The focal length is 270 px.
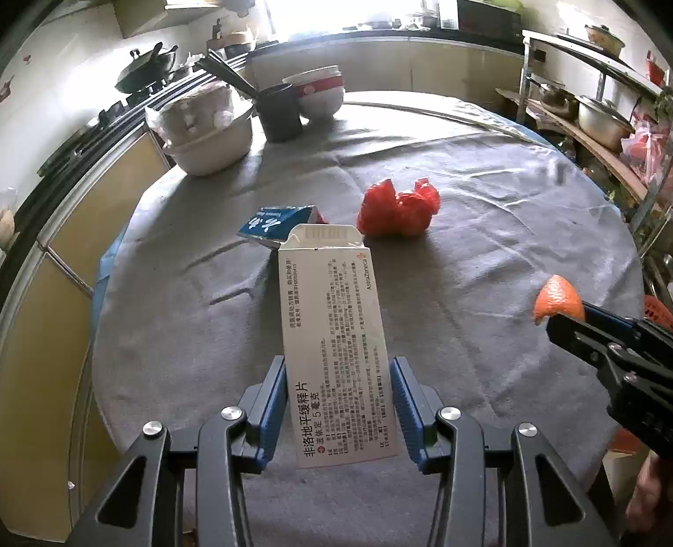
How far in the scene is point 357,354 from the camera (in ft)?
0.37

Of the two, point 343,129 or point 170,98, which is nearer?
point 343,129

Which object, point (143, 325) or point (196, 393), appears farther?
point (143, 325)

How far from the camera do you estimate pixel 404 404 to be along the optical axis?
88mm

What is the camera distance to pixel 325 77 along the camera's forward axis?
41.0 centimetres

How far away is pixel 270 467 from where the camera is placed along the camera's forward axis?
0.15 metres

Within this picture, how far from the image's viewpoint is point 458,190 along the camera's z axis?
1.001ft

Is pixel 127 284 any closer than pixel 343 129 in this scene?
Yes

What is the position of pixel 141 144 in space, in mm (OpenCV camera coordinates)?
(-507, -349, 510)

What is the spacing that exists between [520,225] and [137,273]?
49.7 cm

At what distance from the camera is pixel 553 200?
0.28 m

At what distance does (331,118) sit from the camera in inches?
19.62

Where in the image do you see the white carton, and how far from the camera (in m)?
(336, 339), 0.115 m

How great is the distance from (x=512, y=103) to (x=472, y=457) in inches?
63.59

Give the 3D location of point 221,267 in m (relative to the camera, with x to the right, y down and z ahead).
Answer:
(-0.128, -0.008, 0.281)

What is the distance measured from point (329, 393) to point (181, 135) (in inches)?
18.25

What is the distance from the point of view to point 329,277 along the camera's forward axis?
0.414ft

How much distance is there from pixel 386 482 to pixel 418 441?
11.4cm
